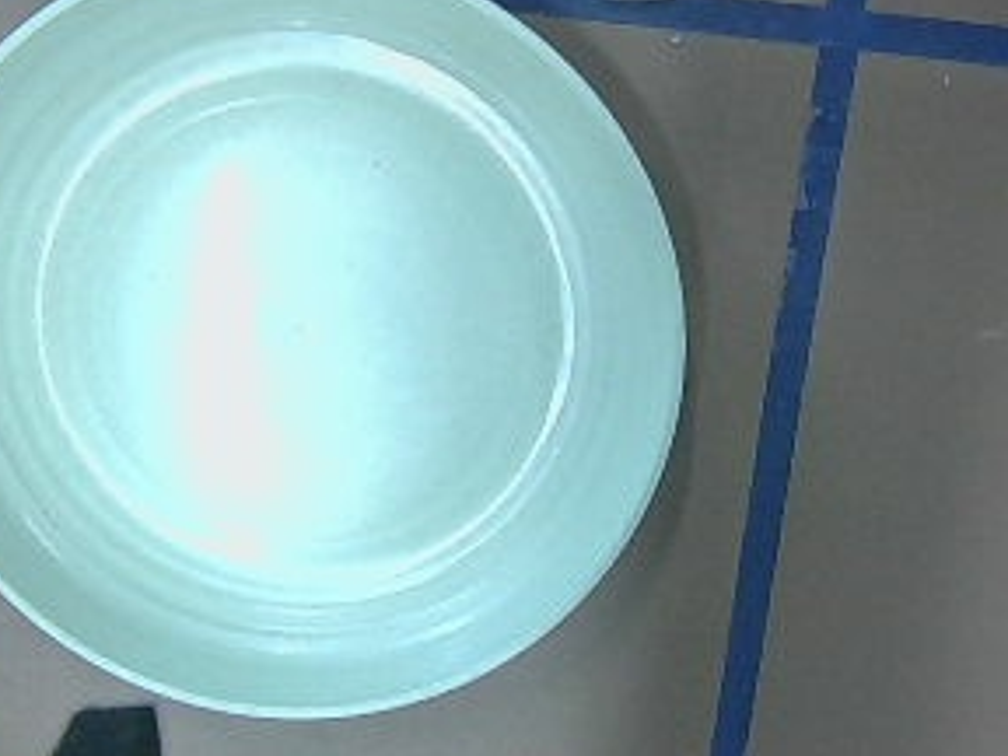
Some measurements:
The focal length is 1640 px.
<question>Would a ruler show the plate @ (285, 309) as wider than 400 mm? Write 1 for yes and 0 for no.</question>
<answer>0</answer>
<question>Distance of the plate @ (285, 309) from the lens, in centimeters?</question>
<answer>42.1</answer>
